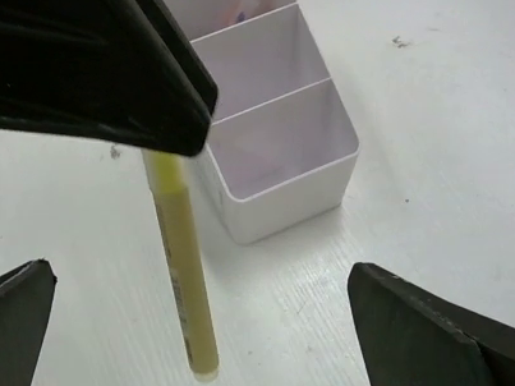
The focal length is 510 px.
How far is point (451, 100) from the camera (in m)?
0.414
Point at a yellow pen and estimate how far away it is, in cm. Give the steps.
Location: (183, 257)
Endpoints: (169, 266), (200, 259)
Size in the image = √((200 - 169)² + (266 - 259)²) = 32 px
Real size ≈ 1.0 cm
Distance from the camera = focal length × real size / size in the image = 510 × 1.0 / 32 = 15.9 cm
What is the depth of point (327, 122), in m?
0.341
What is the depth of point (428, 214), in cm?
36.8
